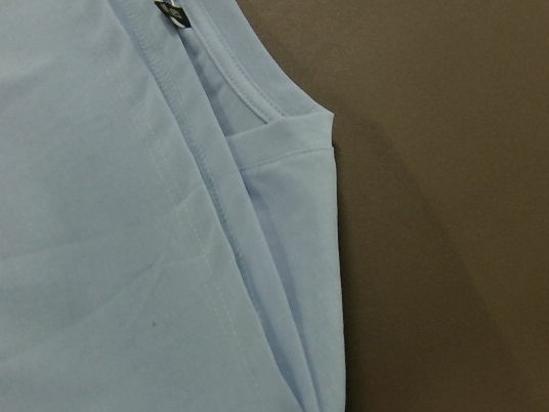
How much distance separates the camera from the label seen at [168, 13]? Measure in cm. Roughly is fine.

The scene depth at the label seen at [168, 13] is 24 cm.

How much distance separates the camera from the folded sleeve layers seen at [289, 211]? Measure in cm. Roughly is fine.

The scene depth at the folded sleeve layers seen at [289, 211] is 22 cm.

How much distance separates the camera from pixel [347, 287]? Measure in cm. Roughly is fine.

The scene depth at pixel [347, 287] is 21 cm.

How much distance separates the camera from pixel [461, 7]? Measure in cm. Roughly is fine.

The scene depth at pixel [461, 7] is 23 cm.

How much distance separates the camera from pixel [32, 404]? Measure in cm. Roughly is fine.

The scene depth at pixel [32, 404] is 22 cm.

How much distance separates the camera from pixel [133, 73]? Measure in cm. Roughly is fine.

The scene depth at pixel [133, 73] is 24 cm.

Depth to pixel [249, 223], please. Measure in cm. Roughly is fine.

The camera is separated from pixel [249, 223] by 22 cm.

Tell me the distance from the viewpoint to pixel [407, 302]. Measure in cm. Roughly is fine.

The camera sees pixel [407, 302] at a depth of 20 cm.

